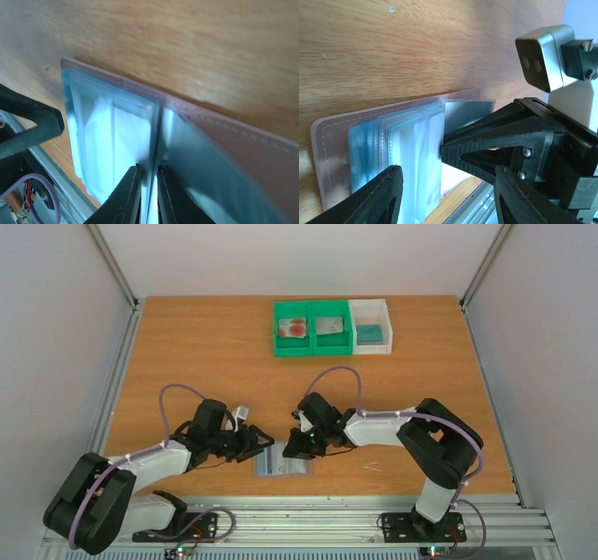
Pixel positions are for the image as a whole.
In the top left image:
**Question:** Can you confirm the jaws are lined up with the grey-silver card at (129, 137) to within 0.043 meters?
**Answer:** Yes

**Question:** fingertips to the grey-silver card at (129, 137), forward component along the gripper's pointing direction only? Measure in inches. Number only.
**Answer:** 0.3

